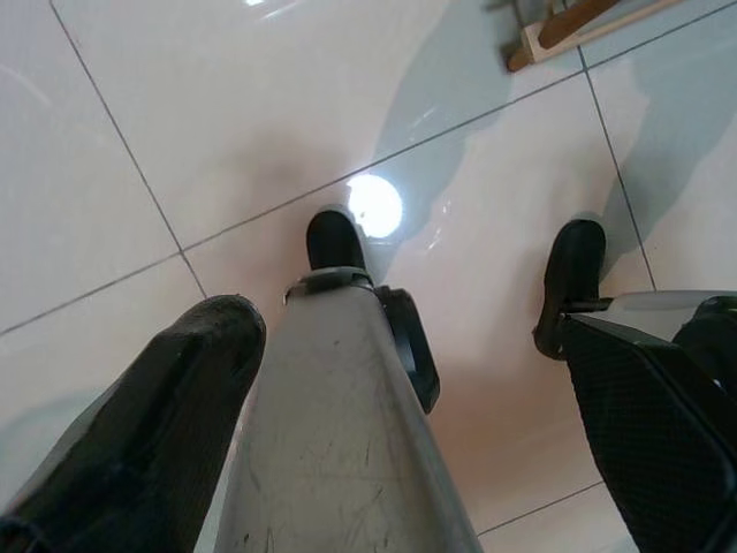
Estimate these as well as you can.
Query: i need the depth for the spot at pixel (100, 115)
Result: 0.566 m.
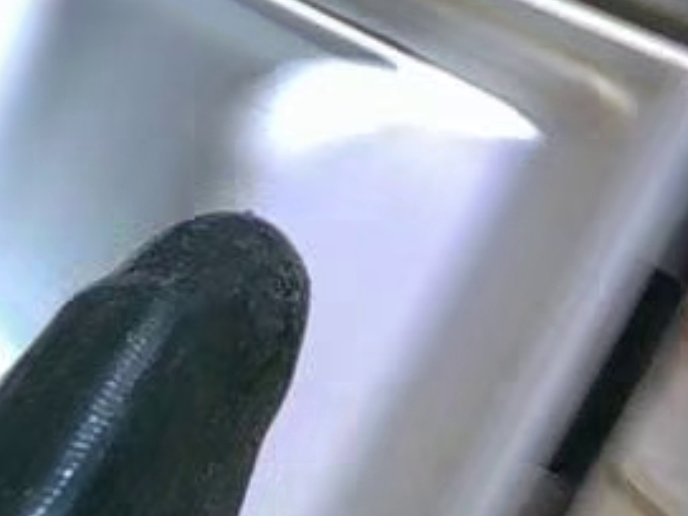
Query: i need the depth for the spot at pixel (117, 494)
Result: 0.067 m.
